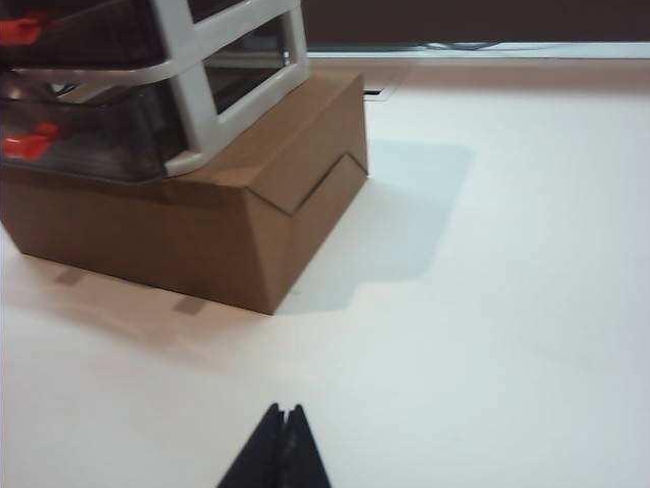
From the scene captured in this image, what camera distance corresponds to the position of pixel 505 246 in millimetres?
309

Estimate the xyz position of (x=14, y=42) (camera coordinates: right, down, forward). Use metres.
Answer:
(-0.144, -0.093, 0.217)

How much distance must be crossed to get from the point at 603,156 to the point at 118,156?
0.364m

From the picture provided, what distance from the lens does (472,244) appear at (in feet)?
1.032

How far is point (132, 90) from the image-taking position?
0.223 m

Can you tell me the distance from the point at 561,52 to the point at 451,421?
1.756ft

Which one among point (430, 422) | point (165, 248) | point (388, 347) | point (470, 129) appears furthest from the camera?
point (470, 129)

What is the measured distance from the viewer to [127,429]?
0.776ft

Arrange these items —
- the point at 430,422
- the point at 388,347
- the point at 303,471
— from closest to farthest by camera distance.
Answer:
the point at 303,471 → the point at 430,422 → the point at 388,347

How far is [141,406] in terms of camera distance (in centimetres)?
24.6

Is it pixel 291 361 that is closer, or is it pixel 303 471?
pixel 303 471

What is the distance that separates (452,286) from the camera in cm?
28.6

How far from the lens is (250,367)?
0.843ft

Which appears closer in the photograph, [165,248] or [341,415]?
[341,415]

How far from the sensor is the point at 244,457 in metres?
0.082

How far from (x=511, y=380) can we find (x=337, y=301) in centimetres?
10.7

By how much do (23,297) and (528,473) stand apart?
32.9 cm

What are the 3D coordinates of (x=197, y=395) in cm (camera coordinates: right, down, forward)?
(-6.7, 7.9, 24.7)

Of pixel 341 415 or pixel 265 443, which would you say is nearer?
pixel 265 443

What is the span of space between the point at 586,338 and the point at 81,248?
32.4 cm

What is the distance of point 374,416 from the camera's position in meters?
0.225

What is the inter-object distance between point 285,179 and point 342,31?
0.464m

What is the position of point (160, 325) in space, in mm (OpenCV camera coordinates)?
(-102, 50, 291)
